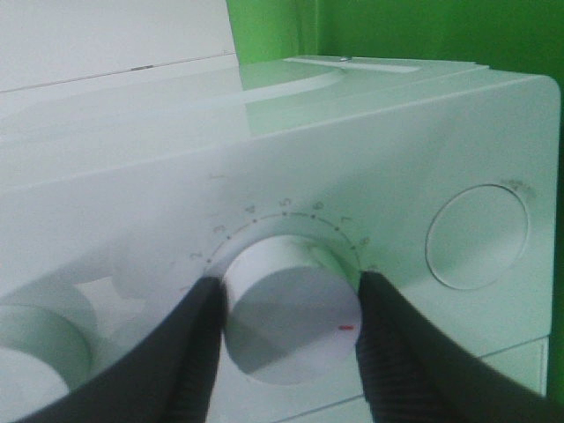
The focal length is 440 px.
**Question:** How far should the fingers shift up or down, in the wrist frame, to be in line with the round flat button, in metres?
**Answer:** up by 0.014

